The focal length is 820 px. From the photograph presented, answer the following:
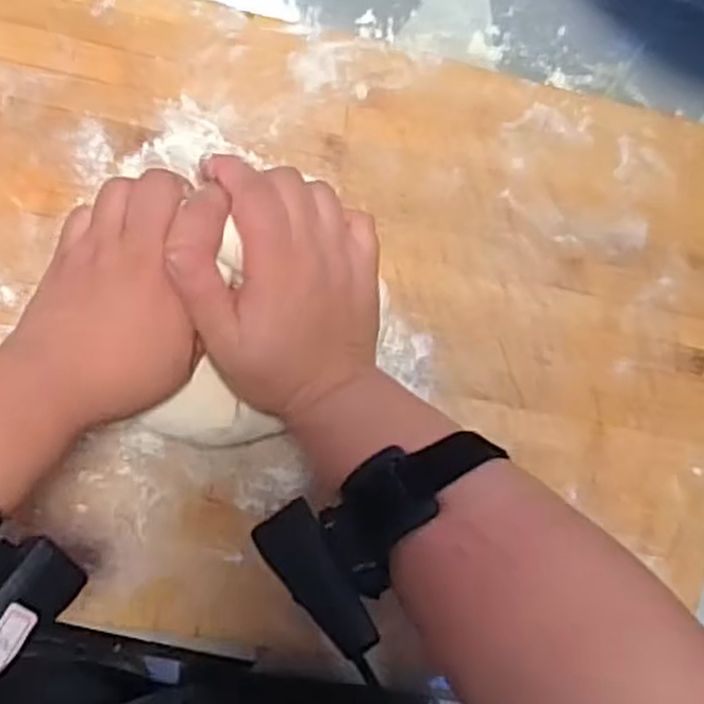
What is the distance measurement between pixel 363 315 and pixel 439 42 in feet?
0.552

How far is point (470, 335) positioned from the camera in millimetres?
476

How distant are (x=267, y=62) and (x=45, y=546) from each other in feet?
0.857

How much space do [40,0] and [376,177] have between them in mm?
198

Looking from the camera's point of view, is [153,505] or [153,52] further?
[153,505]

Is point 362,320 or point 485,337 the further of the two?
point 485,337

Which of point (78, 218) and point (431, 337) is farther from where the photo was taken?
point (431, 337)

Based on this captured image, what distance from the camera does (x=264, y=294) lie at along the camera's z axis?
1.245 ft

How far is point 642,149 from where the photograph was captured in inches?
18.59

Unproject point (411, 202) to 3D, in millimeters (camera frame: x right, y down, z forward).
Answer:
(33, -84, 454)

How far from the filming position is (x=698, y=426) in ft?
1.703

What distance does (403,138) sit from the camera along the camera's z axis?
446mm

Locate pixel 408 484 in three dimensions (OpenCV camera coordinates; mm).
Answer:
(23, 54, 347)

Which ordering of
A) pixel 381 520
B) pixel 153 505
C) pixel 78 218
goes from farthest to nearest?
pixel 153 505
pixel 78 218
pixel 381 520

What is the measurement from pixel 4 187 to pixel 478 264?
10.33 inches

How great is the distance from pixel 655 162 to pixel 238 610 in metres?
0.353

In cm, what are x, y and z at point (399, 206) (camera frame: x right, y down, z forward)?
(2.6, -8.2, 45.3)

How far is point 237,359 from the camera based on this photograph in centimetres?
37.6

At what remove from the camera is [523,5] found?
464mm

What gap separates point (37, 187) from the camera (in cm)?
41.8

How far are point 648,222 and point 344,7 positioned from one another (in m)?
0.216

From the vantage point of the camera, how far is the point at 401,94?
0.439 metres

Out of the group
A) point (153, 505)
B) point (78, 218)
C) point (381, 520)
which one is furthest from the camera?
point (153, 505)
